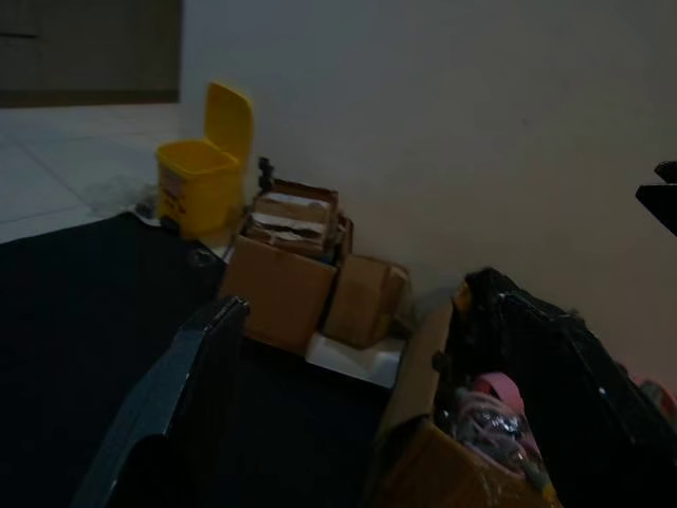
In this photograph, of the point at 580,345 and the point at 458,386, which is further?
the point at 458,386

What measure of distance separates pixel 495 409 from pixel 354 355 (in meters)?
0.378

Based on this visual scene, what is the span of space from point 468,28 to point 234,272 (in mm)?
736

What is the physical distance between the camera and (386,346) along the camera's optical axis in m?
1.039

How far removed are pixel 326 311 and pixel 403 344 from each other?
0.682 feet

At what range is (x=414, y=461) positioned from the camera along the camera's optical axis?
27.53 inches

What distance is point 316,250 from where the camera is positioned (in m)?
0.999

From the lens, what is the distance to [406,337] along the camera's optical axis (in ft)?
3.644

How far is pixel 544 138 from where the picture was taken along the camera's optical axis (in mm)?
889

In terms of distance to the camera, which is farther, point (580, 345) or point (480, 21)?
point (480, 21)

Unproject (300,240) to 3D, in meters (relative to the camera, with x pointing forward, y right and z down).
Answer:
(0.998, -0.098, -0.031)

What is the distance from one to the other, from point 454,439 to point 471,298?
1.027 feet

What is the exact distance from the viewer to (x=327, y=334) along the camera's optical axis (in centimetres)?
101.9

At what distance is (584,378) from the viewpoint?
77mm

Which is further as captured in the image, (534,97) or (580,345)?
(534,97)

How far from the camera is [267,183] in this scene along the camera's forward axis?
1.104m

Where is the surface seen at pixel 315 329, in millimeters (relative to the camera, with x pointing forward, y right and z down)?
(1030, -66, 179)
